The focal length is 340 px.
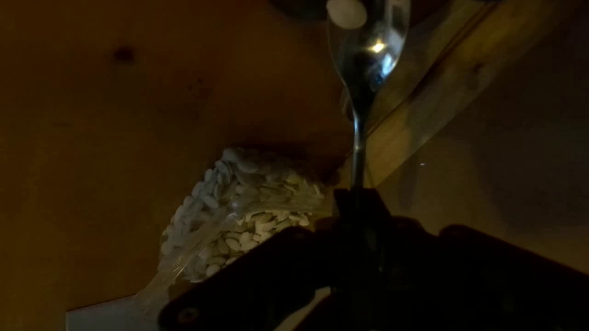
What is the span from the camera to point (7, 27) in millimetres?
145

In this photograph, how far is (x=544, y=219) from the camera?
19.2 centimetres

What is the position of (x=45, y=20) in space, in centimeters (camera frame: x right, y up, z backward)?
(-11.0, 6.5, -14.8)

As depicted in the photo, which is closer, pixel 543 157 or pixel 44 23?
pixel 44 23

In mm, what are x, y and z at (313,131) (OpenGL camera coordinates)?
(14, 31, -279)

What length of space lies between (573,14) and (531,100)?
1.93 inches

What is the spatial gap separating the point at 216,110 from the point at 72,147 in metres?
0.09

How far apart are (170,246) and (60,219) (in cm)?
8.6

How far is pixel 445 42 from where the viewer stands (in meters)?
0.22

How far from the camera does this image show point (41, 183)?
22.3cm

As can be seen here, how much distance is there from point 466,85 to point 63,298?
435 millimetres

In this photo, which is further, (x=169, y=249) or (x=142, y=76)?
(x=169, y=249)

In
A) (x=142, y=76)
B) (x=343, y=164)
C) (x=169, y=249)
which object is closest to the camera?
(x=142, y=76)

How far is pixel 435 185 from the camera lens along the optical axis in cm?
24.6

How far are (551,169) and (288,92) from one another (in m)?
0.17

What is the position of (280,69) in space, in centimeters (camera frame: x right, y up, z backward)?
(-1.0, 6.4, -21.7)

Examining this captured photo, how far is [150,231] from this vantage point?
0.32 m

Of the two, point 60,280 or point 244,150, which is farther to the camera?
point 60,280

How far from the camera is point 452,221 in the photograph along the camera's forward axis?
23.3 cm

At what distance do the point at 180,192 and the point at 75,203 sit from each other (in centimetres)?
7.4

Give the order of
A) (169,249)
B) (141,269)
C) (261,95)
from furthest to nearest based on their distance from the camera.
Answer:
1. (141,269)
2. (169,249)
3. (261,95)

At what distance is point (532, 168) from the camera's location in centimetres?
19.9

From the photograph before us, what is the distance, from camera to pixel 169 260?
28.1 cm
